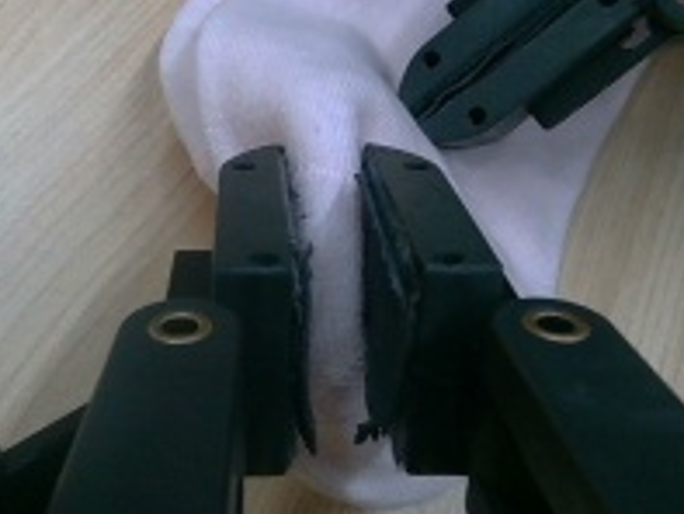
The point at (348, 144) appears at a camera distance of 11cm.
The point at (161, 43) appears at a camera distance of 15cm.
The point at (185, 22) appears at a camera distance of 14cm.
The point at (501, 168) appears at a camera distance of 15cm.
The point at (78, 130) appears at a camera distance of 13cm.
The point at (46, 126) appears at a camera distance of 13cm.
